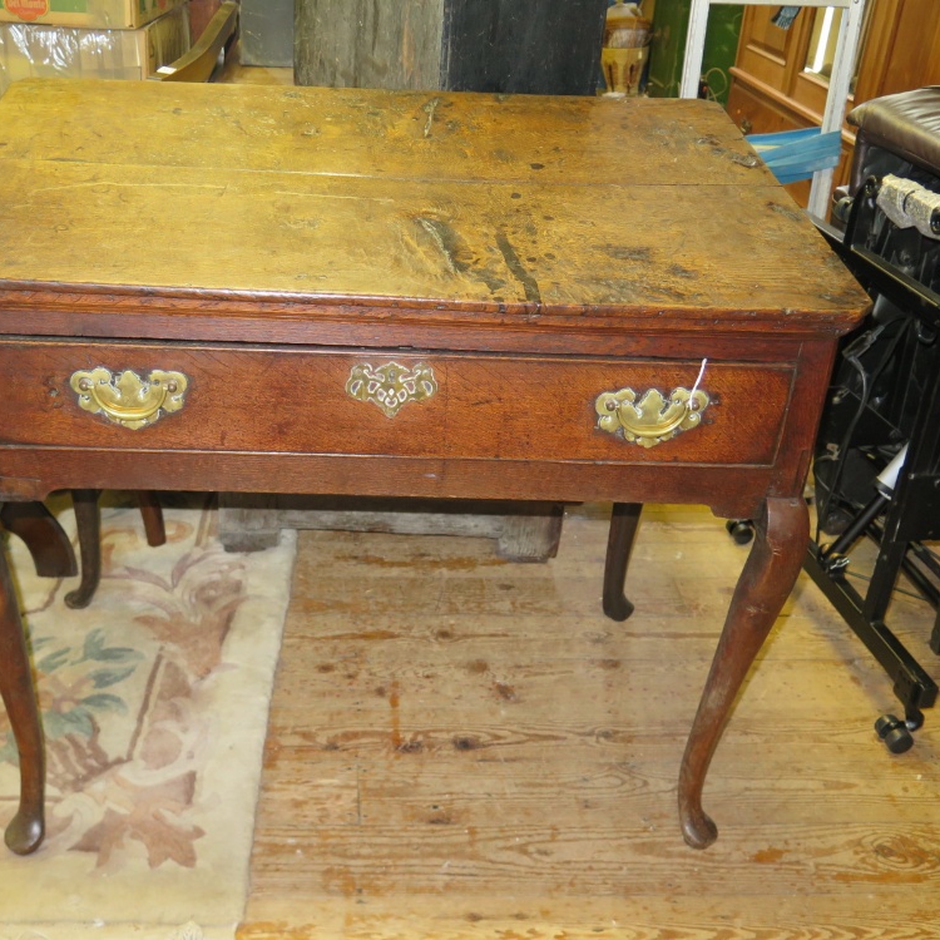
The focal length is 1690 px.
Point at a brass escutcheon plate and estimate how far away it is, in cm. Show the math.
Location: (129, 395)
Edge pixels: (72, 389), (183, 397)
Size in pixels = √((183 - 72)² + (397 - 389)²) = 111 px
Physical size ≈ 9.7 cm
Distance from the camera = focal length · physical size / size in pixels = 1690 · 9.7 / 111 = 147.7 cm
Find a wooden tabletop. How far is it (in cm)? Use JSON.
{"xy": [382, 207], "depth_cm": 156.0}
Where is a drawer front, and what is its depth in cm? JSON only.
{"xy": [377, 400], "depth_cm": 147.0}
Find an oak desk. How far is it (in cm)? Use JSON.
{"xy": [375, 321], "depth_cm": 142.6}
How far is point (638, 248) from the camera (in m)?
1.505
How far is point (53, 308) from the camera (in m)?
1.417
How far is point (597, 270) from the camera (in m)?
1.459
